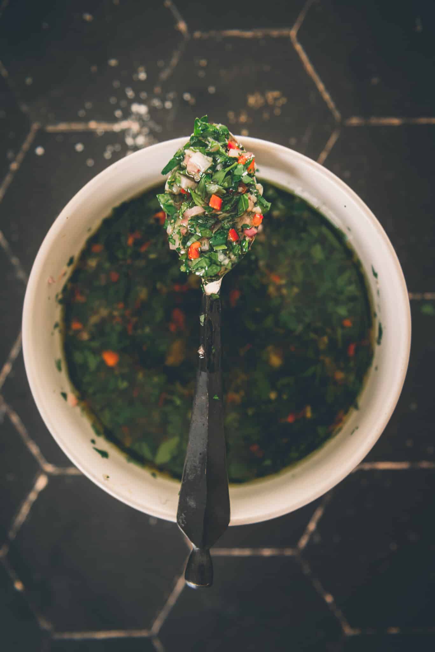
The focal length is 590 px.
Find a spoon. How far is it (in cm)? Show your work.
Pixel: (209, 253)
Edges: (203, 585), (206, 116)
Apparent size = √((206 - 203)² + (585 - 116)²) = 469 px
True size ≈ 15.3 cm
Depth = focal length × true size / apparent size = 590 × 15.3 / 469 = 19.2 cm
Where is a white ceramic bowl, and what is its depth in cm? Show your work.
Pixel: (252, 492)
Edges: (23, 325), (409, 346)
Apparent size = √((409 - 23)² + (346 - 325)²) = 387 px
True size ≈ 14.0 cm
Depth = focal length × true size / apparent size = 590 × 14.0 / 387 = 21.3 cm
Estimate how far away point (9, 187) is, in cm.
25.8
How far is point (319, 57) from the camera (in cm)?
25.5
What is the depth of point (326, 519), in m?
0.274
